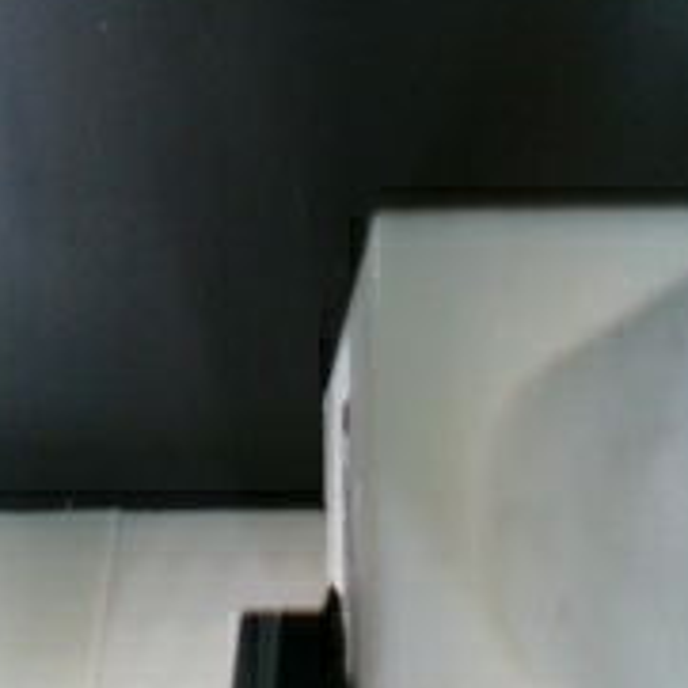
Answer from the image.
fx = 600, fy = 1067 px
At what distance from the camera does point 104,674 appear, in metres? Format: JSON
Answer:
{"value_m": 0.112}
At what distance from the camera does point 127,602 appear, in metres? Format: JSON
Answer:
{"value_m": 0.118}
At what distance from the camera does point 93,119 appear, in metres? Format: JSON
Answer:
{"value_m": 0.095}
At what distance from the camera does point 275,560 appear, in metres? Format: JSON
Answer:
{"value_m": 0.125}
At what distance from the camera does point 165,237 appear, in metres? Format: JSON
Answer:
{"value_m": 0.104}
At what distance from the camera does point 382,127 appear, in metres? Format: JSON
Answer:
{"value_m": 0.099}
